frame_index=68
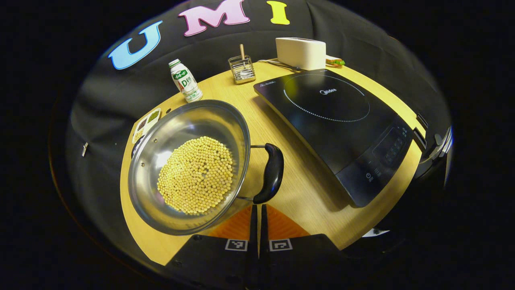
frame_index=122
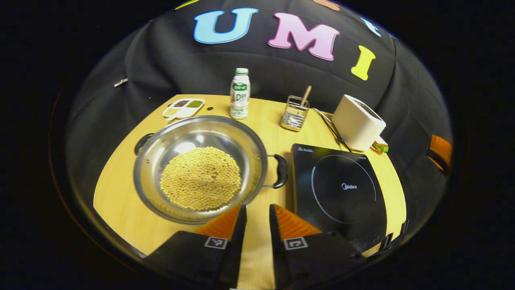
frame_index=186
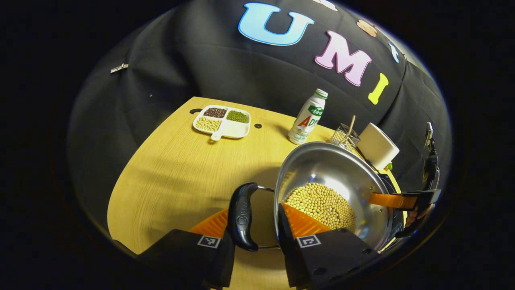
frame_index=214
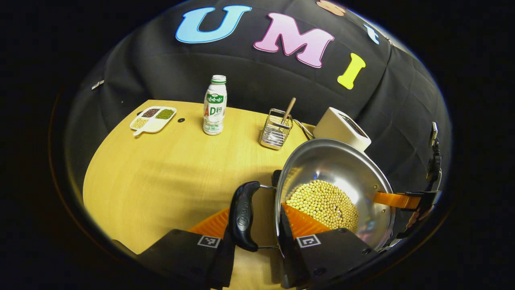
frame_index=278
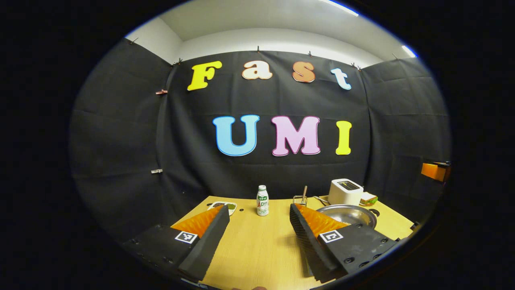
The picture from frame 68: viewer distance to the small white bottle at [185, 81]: 32 cm
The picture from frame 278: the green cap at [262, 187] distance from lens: 62 cm
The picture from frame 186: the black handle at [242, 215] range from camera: 9 cm
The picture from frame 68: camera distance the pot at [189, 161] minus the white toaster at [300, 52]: -10 cm
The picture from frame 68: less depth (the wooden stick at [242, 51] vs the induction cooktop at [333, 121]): the induction cooktop
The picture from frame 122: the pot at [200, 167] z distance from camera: 27 cm
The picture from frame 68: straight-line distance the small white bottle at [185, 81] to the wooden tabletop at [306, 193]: 47 cm
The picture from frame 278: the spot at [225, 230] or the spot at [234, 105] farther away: the spot at [234, 105]
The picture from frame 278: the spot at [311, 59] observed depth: 91 cm
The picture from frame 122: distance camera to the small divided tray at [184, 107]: 45 cm
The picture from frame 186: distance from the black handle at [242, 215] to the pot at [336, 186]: 24 cm
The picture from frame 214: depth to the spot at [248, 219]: 9 cm
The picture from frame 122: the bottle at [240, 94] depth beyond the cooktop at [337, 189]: 16 cm
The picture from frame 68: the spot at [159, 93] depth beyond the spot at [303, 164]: 29 cm
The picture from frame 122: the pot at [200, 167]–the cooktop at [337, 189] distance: 30 cm
